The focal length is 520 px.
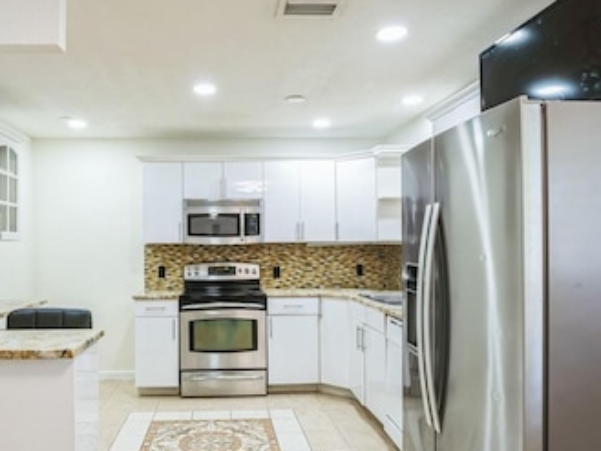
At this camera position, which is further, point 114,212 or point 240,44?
point 114,212

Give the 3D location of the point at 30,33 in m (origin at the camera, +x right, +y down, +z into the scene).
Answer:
(-1.06, -0.75, 1.94)

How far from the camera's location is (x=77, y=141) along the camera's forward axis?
16.2 feet

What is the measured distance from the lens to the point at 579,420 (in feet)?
5.56

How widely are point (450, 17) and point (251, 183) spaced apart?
2651mm

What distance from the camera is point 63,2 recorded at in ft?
6.50

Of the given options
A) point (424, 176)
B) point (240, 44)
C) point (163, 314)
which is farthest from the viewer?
point (163, 314)

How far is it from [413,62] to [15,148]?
11.0 ft

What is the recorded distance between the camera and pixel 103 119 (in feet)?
14.0

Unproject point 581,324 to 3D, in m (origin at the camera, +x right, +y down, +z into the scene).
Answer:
(0.84, 0.30, 1.71)

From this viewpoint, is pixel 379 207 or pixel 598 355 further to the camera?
pixel 379 207

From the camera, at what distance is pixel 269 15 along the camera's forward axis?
245cm

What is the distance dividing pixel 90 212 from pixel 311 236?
85.4 inches

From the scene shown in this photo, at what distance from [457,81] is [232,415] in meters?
2.91

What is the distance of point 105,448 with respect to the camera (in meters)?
3.29

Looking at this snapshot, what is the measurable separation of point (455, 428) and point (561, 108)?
1166mm

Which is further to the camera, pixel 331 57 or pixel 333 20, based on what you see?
pixel 331 57

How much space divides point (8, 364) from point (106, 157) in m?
3.57

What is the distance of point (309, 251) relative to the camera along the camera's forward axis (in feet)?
17.3

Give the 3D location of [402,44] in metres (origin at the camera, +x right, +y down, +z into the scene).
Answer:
(0.53, -0.97, 2.92)

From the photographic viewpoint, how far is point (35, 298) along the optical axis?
4784mm

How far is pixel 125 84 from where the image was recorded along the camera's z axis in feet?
11.0

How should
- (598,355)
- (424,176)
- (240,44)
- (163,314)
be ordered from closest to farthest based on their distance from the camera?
(598,355) < (424,176) < (240,44) < (163,314)
